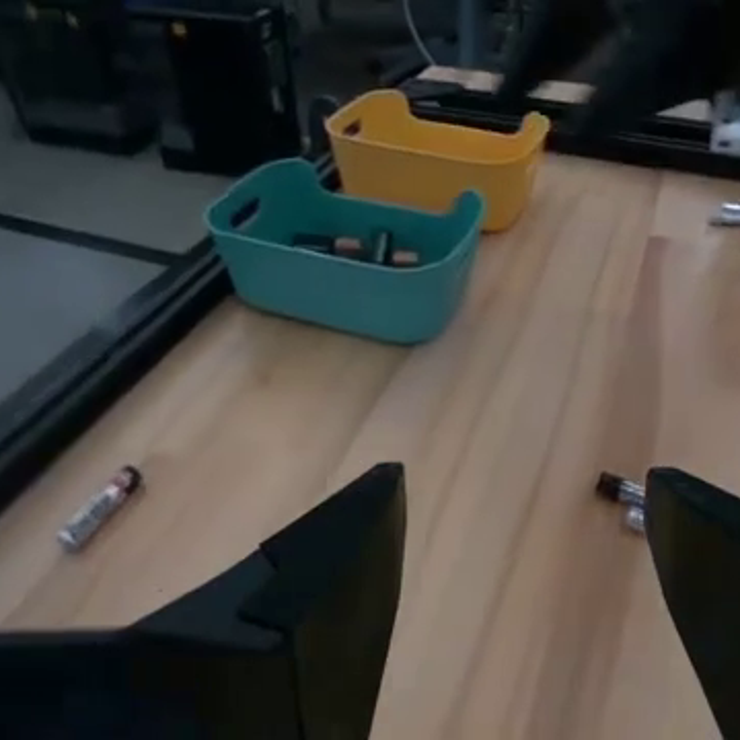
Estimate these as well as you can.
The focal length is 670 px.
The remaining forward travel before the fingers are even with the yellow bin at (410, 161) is 0.385 meters.
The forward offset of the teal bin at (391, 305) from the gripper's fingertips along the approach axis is 0.260 meters.
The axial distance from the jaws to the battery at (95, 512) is 0.157 meters.
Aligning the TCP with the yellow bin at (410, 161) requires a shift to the left.
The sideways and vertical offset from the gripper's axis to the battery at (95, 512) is 0.173 meters to the left and 0.101 meters down.
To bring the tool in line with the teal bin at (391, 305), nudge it left.
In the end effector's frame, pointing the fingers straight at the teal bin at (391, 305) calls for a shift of 0.050 meters to the left and 0.032 meters down.
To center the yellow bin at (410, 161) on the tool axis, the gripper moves 0.048 meters to the left and 0.039 meters up.
